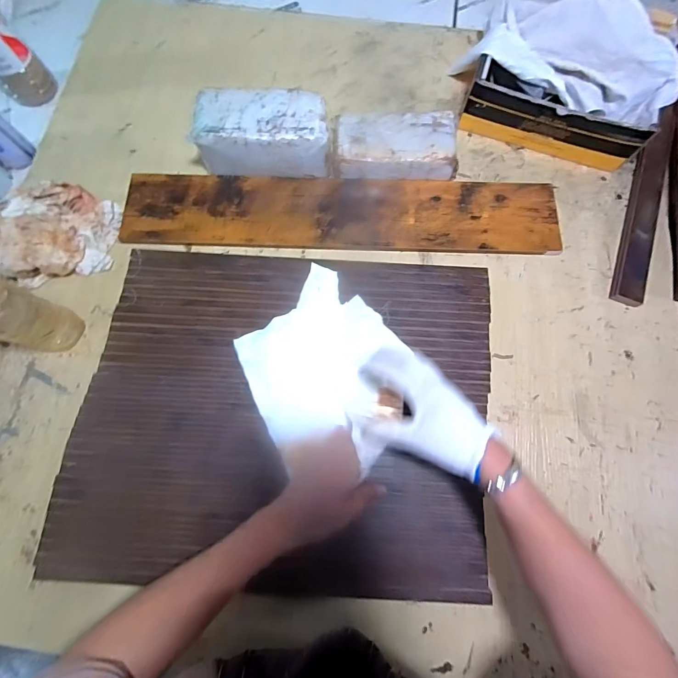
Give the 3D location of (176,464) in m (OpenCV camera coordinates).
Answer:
(-0.217, 0.168, 0.455)

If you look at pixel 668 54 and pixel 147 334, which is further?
pixel 668 54

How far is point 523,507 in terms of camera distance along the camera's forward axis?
1.044ft

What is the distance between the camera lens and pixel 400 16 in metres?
0.74

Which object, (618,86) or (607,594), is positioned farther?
(618,86)

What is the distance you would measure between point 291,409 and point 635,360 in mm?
546

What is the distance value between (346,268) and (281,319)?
0.421 ft

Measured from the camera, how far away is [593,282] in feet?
1.86

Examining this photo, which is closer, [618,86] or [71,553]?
[71,553]

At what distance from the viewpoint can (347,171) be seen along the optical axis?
0.58m

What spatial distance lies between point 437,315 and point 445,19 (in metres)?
0.72

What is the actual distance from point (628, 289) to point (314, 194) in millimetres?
553

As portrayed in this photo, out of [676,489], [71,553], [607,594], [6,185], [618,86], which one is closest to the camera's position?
[607,594]

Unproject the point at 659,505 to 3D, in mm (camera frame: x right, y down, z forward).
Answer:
(458, 239, 485)

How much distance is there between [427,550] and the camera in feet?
1.42

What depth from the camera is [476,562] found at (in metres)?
0.42

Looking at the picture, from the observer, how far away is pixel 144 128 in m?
0.66

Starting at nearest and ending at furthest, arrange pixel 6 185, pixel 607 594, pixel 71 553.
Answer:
1. pixel 607 594
2. pixel 71 553
3. pixel 6 185

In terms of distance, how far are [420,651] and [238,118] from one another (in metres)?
0.80

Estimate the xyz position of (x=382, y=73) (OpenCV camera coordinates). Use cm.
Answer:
(8.9, -54.1, 69.3)

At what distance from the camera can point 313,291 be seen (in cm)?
51.7

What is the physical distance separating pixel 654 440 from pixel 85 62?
1.25m

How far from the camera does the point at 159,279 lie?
0.52 meters
